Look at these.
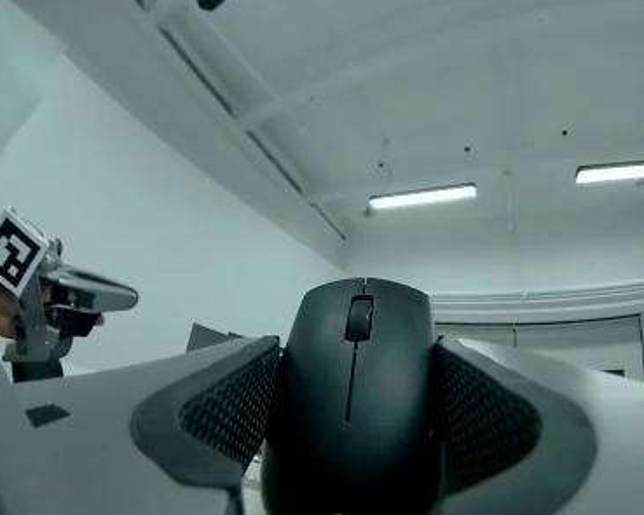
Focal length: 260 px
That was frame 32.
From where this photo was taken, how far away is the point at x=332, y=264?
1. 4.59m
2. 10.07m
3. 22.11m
1
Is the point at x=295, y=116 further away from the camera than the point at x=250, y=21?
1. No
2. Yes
2
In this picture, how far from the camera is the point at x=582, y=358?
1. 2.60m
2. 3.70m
1
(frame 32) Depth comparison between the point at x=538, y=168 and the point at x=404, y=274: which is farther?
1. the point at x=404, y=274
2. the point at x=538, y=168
1
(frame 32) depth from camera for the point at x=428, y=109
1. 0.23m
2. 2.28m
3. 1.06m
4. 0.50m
2
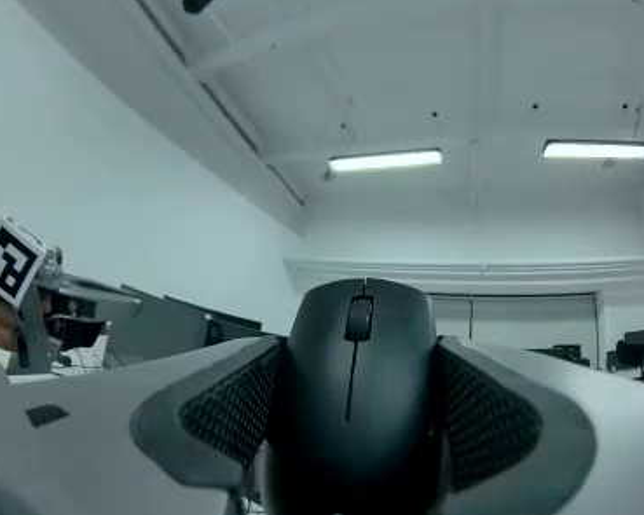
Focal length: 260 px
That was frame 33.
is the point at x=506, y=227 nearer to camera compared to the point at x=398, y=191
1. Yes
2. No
1
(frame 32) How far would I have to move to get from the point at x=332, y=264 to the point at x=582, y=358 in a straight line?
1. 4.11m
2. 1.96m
1
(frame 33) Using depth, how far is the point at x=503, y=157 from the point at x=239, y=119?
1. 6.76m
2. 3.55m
2
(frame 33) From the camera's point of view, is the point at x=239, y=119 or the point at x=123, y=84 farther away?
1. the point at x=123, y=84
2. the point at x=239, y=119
2
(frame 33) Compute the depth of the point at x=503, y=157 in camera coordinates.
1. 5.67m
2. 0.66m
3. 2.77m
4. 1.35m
3
